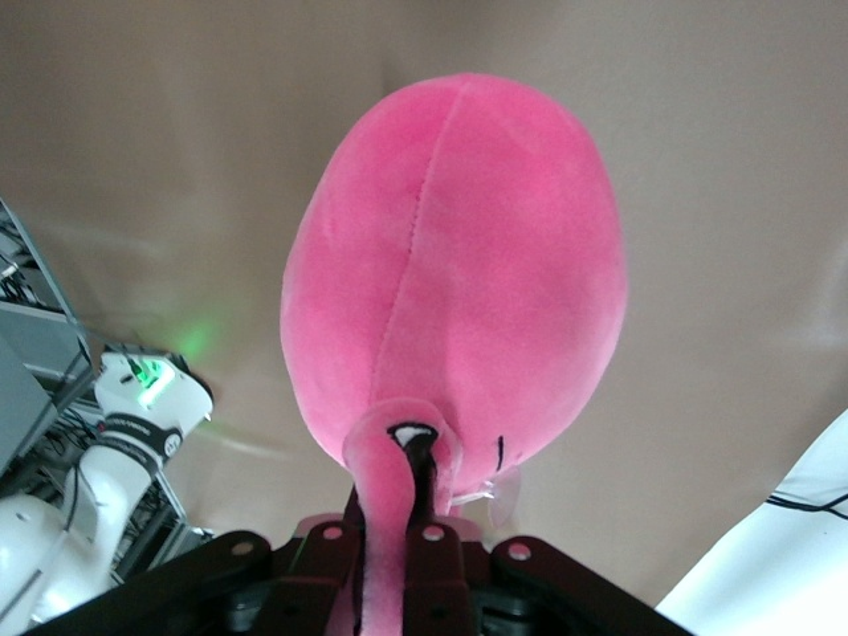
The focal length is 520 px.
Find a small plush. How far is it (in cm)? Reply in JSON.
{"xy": [455, 281], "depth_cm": 16.2}
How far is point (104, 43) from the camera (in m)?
0.55
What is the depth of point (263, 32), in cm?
50.3
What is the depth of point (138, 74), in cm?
56.7
